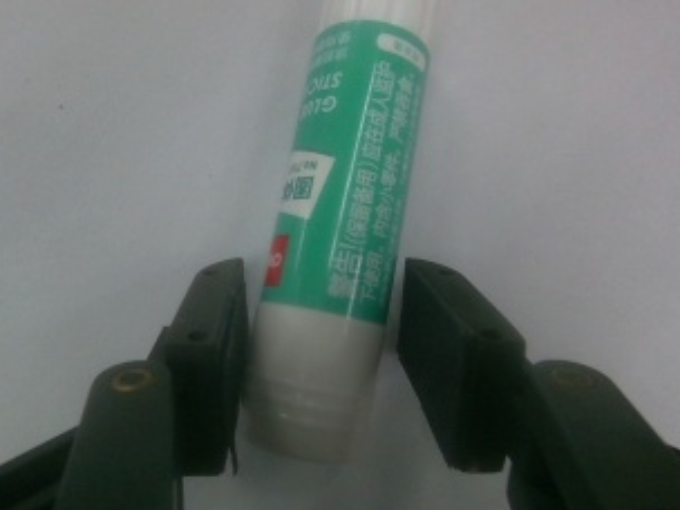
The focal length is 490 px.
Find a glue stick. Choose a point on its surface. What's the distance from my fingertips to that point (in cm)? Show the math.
Where the fingertips would meet: at (319, 300), depth: about 11.4 cm
Glue stick: at (341, 256), depth: about 7.7 cm
Forward = object depth - fingertip depth = 7.7 - 11.4 = -3.7 cm
Right of the fingertips: about 0.0 cm
Down from the fingertips: about -0.9 cm
Total distance = sqrt(forward^2 + right^2 + down^2) = sqrt((-3.7)^2 + 0.0^2 + (-0.9)^2) = 3.8 cm
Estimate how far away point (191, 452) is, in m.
0.073
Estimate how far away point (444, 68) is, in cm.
11.8
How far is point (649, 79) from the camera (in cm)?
11.9
